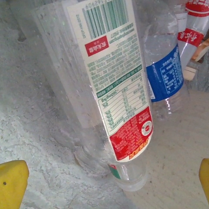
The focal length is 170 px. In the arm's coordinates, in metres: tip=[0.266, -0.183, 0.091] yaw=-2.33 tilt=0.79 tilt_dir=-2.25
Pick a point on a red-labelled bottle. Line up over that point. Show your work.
Red-labelled bottle: at (111, 100)
Where the gripper would land: (46, 122)
Error right in the picture ≈ 0.017 m
Error up in the picture ≈ 0.030 m
Picture right, in the arm's axes = (cos(yaw), sin(yaw)) = (cos(-2.33), sin(-2.33)) = (-0.688, -0.725)
Picture up, in the arm's axes = (-sin(yaw), cos(yaw)) = (0.725, -0.688)
Move = error right × picture right + error up × picture up = 0.017 × (-0.688, -0.725) + 0.030 × (0.725, -0.688) = (0.010, -0.033) m
Goal = tip + move = (0.266, -0.183) + (0.010, -0.033) = (0.276, -0.216) m
Length of the move = √(0.010² + (-0.033)²) = 0.034 m
Already lined up (within 0.02 m)? 0.034 ≥ 0.02, so no
